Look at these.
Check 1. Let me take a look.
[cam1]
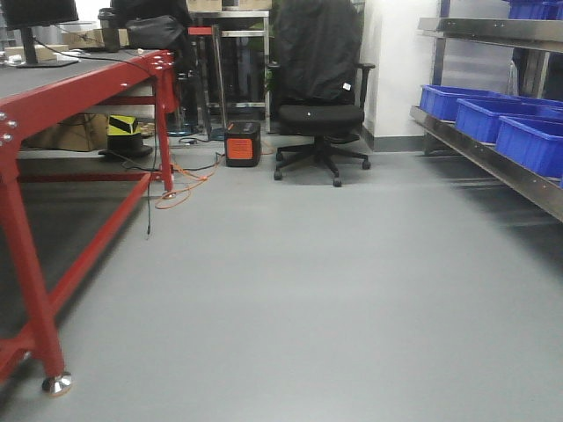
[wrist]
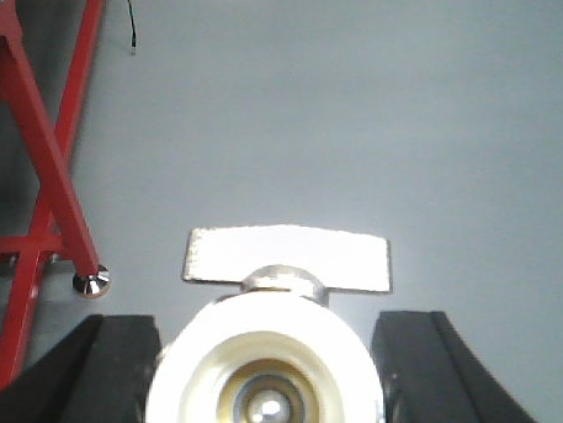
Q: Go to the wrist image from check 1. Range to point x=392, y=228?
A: 1.45 meters
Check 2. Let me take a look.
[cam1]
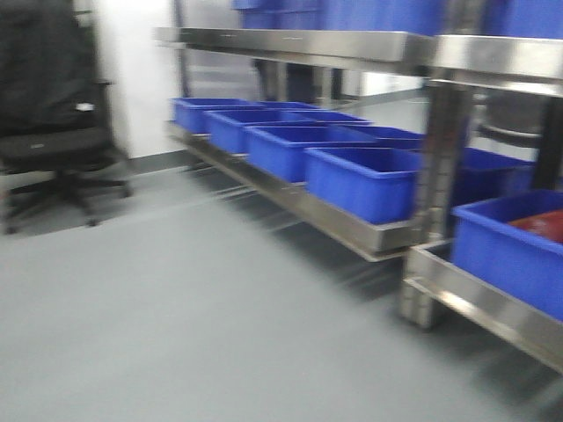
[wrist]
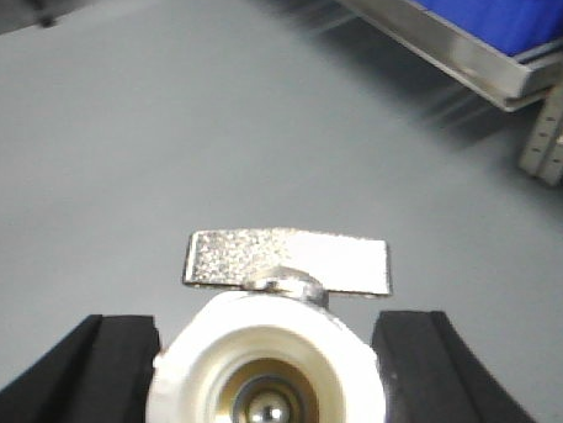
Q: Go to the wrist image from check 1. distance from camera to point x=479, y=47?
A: 1.92 meters
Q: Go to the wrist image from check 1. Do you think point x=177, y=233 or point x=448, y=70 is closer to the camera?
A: Point x=177, y=233
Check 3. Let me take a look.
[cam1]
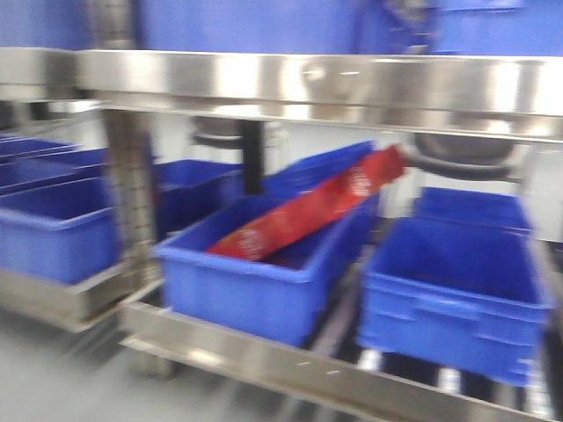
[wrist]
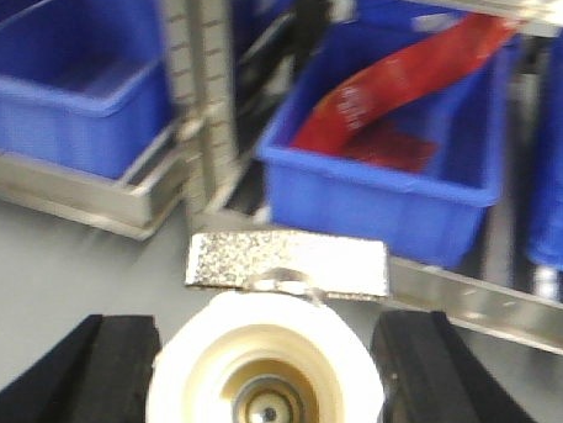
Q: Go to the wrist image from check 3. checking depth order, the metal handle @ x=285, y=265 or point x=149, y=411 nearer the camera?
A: Point x=149, y=411
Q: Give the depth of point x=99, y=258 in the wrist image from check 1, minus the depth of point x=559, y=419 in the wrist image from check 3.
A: 0.34 meters
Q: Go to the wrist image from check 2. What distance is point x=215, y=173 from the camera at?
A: 1.57 meters
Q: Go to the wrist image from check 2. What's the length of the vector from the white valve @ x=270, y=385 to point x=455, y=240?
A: 1.41 meters
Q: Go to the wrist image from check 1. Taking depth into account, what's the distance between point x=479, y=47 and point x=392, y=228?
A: 0.81 meters
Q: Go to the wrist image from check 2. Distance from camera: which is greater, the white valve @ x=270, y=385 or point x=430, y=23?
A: Point x=430, y=23
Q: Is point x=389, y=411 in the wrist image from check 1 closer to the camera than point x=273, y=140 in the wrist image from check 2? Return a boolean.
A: True
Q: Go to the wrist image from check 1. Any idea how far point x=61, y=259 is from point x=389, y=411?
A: 1.23 meters
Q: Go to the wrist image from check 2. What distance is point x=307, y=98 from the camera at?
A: 1.78 meters
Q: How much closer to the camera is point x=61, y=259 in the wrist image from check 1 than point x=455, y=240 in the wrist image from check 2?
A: 0.22 meters
